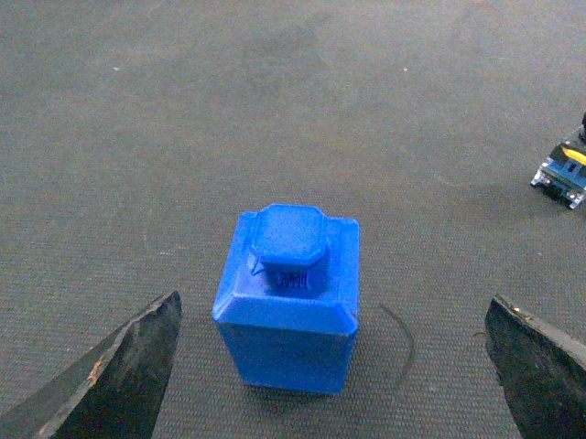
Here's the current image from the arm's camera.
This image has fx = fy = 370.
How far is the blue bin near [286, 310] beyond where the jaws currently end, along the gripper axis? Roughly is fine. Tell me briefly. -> 10 mm.
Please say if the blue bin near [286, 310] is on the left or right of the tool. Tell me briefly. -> Confirmed: left.
